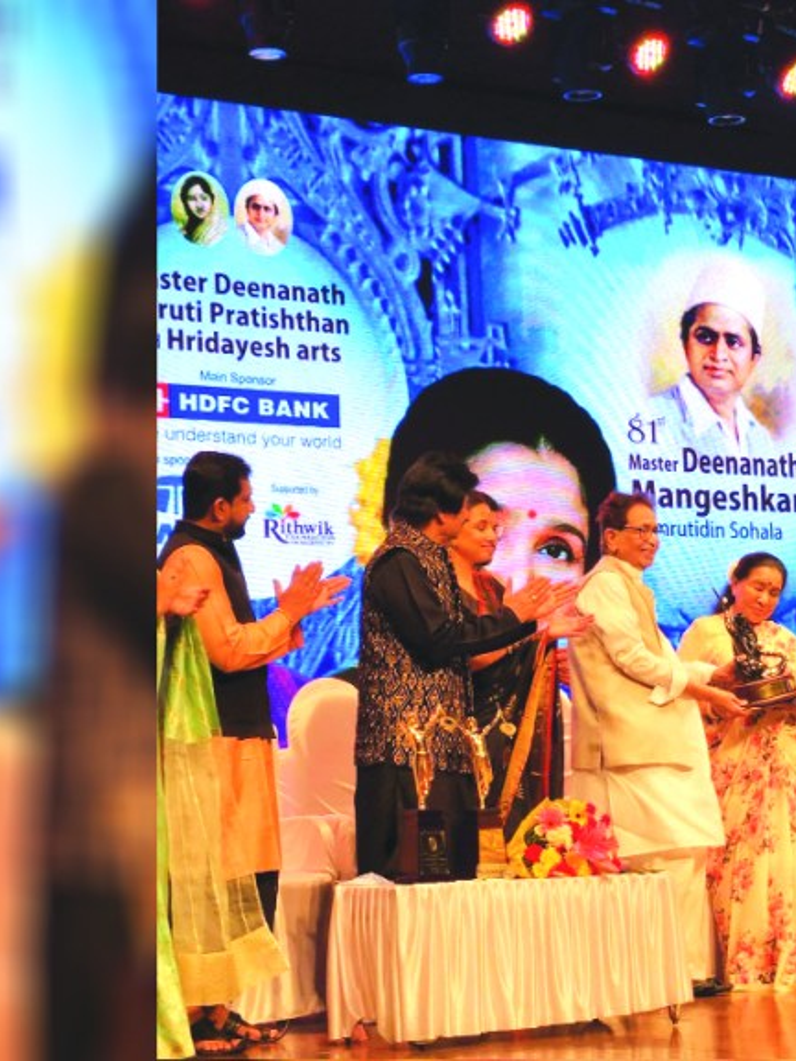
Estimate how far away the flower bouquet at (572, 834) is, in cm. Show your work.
Edges: (506, 846), (618, 846)
Physical size: about 31.1 cm
Apparent size = 618 - 506 = 112 px
Focal length: about 2190 px
Depth = focal length * physical size / apparent size = 2190 * 31.1 / 112 = 608.1 cm
